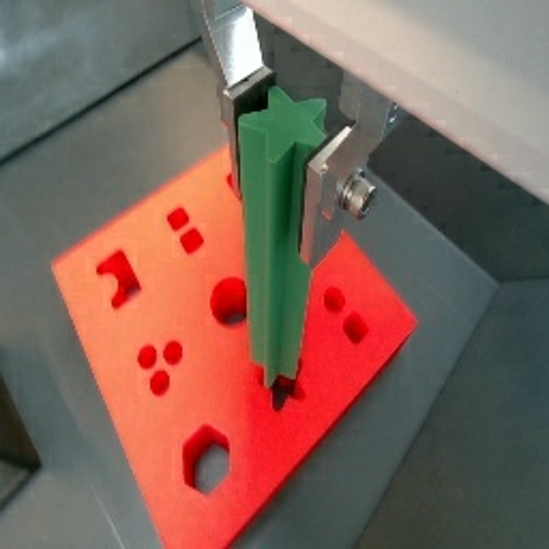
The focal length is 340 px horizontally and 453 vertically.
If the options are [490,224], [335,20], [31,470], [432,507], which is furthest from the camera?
[490,224]

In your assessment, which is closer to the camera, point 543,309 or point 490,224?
point 543,309

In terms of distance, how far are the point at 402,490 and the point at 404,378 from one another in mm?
78

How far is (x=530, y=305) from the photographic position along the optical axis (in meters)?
0.311

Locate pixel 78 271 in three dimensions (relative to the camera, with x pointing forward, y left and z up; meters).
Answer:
(0.294, 0.168, 0.002)

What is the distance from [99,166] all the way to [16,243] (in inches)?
4.43

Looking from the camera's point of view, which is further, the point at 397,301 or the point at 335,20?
the point at 397,301

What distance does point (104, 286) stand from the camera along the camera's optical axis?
28.8 cm

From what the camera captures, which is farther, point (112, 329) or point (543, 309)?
point (543, 309)

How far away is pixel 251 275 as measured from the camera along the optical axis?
0.170 m

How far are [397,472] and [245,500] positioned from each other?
0.440ft

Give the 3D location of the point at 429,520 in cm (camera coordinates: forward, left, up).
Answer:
(23.7, -11.6, -13.2)

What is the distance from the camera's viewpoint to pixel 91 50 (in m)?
0.447

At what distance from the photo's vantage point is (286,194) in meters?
0.131

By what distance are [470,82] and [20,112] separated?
1.670ft

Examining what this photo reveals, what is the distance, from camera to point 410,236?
382mm

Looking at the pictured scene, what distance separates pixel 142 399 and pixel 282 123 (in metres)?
0.197

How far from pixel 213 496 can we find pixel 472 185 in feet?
1.062

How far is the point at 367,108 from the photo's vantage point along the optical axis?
98mm

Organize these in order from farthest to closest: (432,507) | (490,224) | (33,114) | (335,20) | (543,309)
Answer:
(33,114) > (490,224) > (543,309) > (432,507) > (335,20)

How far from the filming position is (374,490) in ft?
0.906

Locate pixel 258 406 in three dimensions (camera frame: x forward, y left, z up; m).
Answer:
(0.251, 0.007, -0.074)

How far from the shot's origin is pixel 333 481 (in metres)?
0.277
